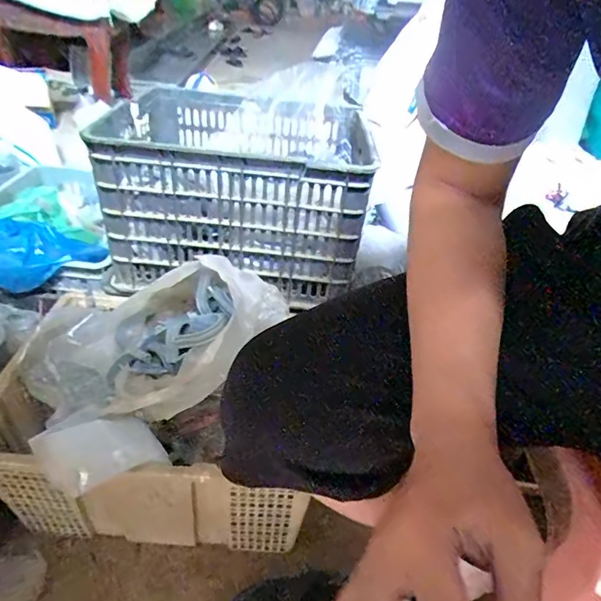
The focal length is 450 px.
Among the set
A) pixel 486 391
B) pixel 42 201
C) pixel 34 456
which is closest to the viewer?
pixel 486 391

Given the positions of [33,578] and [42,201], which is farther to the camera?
[42,201]

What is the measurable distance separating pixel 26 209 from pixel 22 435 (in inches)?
20.74

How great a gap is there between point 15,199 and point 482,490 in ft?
3.67

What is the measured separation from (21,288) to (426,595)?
2.961 ft

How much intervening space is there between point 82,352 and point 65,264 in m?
0.24

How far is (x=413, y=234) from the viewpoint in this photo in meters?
0.38

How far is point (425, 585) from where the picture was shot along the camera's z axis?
20.3 cm

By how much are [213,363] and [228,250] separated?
0.25 metres

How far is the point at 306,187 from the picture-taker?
0.69m

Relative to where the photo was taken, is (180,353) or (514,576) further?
(180,353)

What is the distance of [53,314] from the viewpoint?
2.490 feet

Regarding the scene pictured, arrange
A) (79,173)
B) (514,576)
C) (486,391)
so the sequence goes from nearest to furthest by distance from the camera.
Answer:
(514,576) → (486,391) → (79,173)

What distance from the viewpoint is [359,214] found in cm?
70.6

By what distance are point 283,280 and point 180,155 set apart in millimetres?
264

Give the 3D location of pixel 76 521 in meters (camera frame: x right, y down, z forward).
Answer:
(-0.343, 0.339, 0.693)

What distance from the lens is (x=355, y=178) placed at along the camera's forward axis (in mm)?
666

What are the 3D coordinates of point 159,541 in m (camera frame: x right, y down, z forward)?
(-0.224, 0.383, 0.718)

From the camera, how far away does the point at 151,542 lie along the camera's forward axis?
0.72 meters

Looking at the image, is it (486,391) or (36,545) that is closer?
(486,391)

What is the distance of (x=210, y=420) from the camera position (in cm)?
67.4

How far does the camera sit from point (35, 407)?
2.275 feet

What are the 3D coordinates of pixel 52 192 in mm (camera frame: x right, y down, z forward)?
(-608, -265, 1105)
